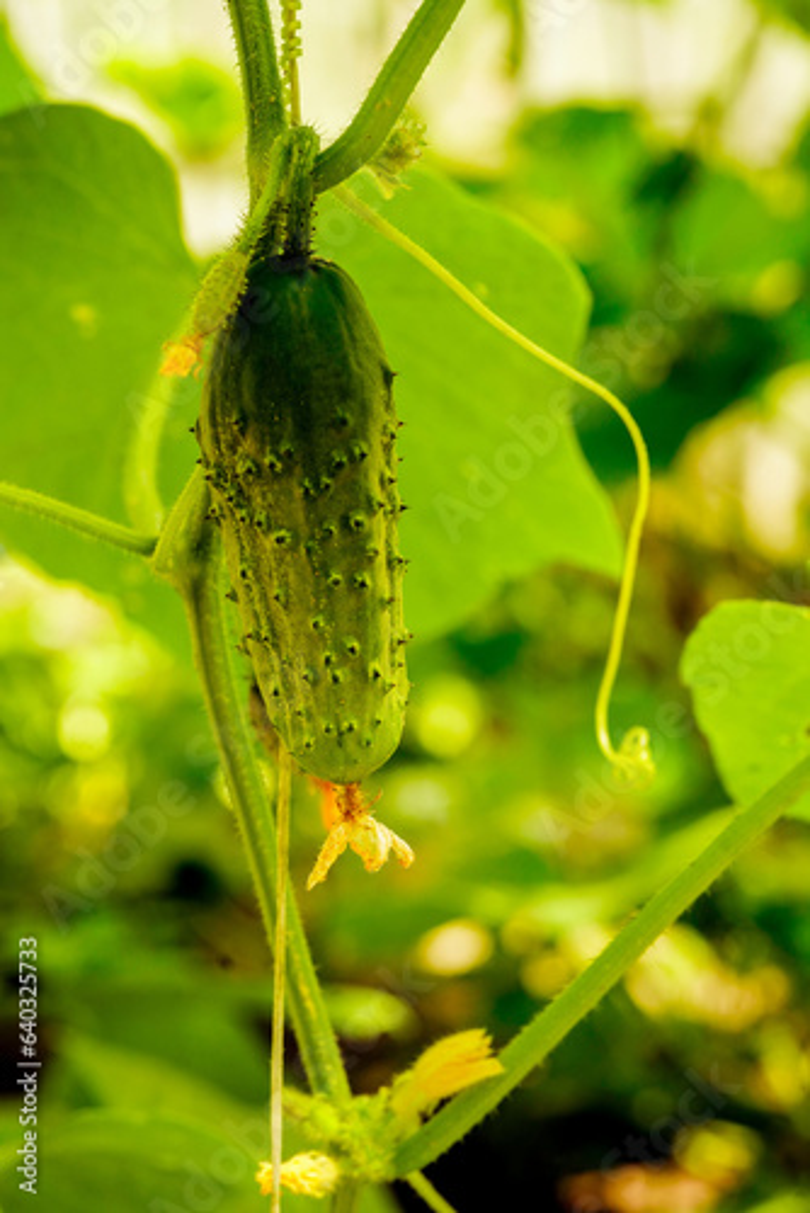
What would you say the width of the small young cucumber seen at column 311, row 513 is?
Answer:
0.027 metres
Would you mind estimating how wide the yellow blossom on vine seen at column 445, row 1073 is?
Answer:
0.009 metres
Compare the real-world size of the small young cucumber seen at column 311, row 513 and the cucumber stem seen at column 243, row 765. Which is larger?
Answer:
The cucumber stem
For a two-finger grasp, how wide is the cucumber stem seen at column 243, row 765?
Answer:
0.006 metres
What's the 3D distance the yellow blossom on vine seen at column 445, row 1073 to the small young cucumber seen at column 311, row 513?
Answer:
0.106 metres
